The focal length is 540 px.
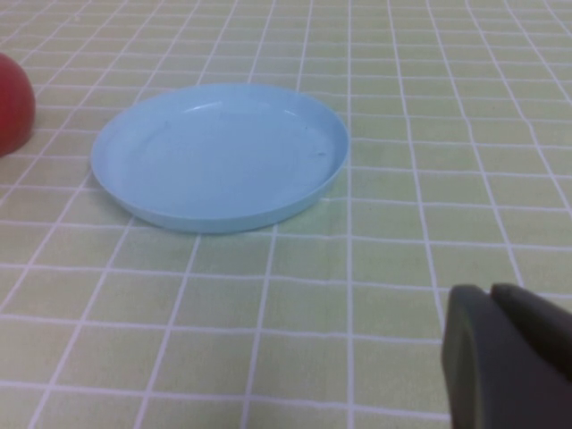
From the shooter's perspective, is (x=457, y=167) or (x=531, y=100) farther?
(x=531, y=100)

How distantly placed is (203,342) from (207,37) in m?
0.443

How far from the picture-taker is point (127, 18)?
68.2 cm

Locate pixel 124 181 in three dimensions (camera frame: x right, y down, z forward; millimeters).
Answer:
(-117, -33, 400)

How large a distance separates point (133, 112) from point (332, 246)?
216 mm

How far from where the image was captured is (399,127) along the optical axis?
468 millimetres

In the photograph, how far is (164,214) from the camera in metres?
0.349

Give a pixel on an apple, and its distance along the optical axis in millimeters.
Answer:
(14, 102), 425 millimeters

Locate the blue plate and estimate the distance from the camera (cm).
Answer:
(218, 156), 43.0 cm

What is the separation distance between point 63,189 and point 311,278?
0.662 ft

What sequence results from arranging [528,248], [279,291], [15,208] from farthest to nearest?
[15,208], [528,248], [279,291]

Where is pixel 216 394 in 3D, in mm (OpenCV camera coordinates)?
(-33, 83, 267)

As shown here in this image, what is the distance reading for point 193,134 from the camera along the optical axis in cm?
45.6

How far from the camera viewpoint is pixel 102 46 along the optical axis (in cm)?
61.4

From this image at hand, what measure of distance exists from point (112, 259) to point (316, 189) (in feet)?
0.462

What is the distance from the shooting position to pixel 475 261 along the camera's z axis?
33.9 centimetres

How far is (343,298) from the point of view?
0.316m

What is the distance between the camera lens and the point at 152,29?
2.145 feet

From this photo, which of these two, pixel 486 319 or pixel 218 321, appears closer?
pixel 486 319
